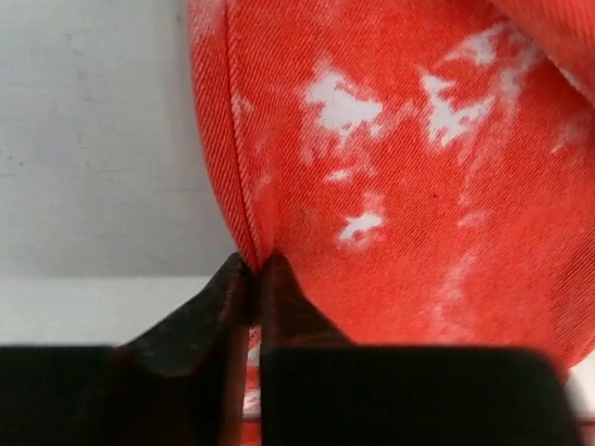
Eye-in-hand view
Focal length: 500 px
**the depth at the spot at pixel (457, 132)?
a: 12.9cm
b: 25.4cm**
a: 12.9cm

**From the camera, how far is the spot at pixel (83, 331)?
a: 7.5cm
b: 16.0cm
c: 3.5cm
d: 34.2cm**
b: 16.0cm

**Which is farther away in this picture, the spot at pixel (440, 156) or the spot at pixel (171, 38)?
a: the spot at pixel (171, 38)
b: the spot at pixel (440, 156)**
b: the spot at pixel (440, 156)

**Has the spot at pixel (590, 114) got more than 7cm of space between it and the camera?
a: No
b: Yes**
b: Yes

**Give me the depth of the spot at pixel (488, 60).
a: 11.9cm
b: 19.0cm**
a: 11.9cm

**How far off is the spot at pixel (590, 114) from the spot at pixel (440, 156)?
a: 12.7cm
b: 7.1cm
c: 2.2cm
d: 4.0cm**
d: 4.0cm

